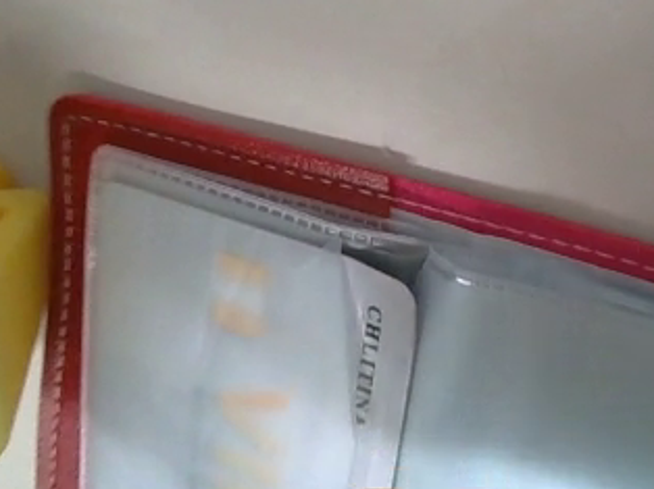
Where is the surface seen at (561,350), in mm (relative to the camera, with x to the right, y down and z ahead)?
(32, 14, 108)

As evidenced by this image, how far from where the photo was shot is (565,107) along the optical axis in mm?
99

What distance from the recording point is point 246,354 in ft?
0.42

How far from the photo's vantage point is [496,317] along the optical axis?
0.11m

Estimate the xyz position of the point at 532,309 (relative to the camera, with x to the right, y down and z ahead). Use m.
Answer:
(0.028, 0.009, 0.109)

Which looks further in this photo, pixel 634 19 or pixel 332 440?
pixel 332 440

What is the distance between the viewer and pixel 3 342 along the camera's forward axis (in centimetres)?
12.0

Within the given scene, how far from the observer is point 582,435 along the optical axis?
0.11 meters

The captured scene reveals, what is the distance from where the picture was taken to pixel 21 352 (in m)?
0.13

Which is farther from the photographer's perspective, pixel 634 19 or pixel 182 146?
pixel 182 146

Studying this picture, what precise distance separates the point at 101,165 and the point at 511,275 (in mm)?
64

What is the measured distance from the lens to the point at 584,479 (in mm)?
111

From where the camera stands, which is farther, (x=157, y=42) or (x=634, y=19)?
(x=157, y=42)

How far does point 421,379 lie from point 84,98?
2.67 inches

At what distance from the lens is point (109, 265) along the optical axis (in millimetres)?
133

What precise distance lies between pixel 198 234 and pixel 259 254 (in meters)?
0.01

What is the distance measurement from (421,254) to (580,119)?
2.9cm

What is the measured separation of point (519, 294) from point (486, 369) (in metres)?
0.01

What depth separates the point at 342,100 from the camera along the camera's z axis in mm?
113

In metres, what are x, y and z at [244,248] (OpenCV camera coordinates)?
(-0.012, 0.001, 0.123)
